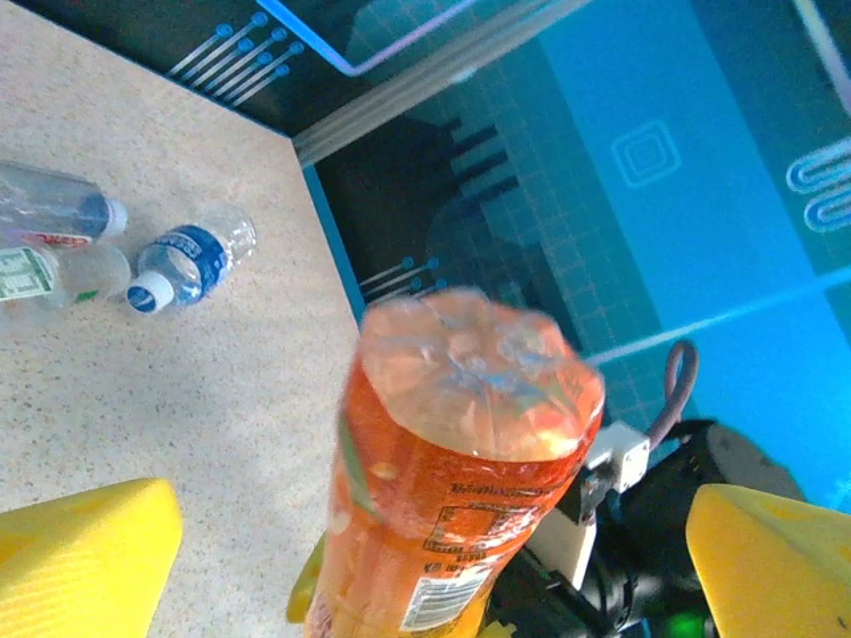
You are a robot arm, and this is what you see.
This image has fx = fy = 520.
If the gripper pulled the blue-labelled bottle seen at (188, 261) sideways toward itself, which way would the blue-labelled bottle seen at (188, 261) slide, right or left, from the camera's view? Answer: Right
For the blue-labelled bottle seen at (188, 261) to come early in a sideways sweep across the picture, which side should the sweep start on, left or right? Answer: Left
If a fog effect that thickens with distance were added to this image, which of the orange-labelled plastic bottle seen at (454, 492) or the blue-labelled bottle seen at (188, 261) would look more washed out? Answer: The blue-labelled bottle
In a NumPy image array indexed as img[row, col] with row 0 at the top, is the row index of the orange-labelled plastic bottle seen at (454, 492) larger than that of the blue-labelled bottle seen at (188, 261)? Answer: Yes
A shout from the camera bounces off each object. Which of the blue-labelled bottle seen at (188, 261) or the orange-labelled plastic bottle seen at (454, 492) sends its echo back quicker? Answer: The orange-labelled plastic bottle
